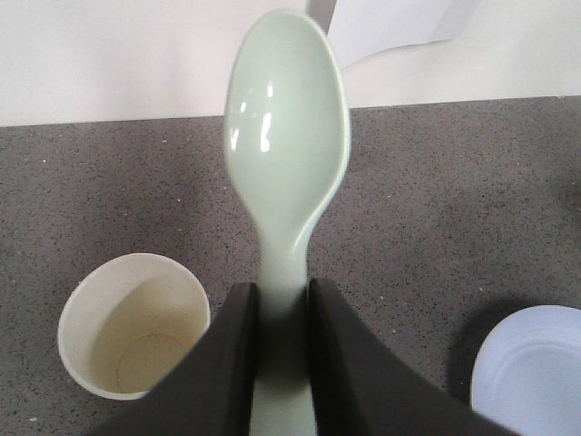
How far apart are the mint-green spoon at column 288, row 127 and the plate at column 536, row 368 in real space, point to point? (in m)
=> 0.407
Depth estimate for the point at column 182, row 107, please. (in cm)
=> 52.5
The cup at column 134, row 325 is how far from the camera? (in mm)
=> 364
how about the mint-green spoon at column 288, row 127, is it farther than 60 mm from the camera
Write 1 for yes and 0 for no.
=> 1
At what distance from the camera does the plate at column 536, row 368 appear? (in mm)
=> 414
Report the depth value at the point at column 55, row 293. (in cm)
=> 39.8
